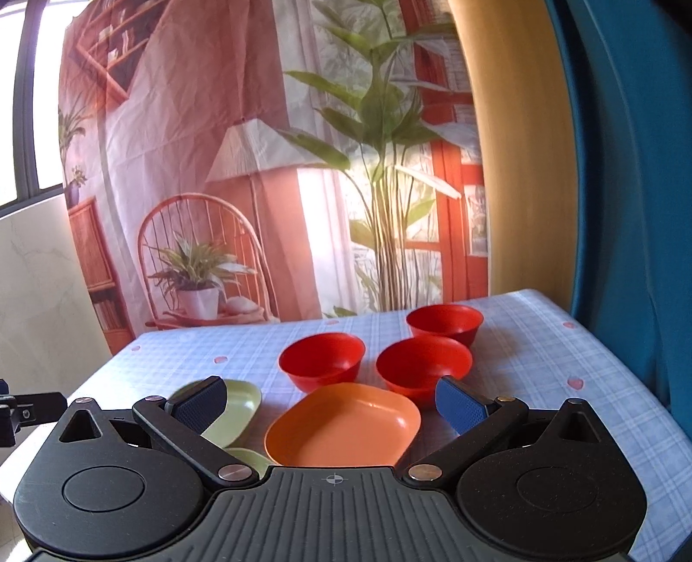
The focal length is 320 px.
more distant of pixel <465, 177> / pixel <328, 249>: pixel <328, 249>
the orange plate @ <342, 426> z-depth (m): 0.355
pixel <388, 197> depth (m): 0.651
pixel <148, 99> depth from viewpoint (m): 0.645
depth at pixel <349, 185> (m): 0.659
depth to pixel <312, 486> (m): 0.053
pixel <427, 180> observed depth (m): 0.619
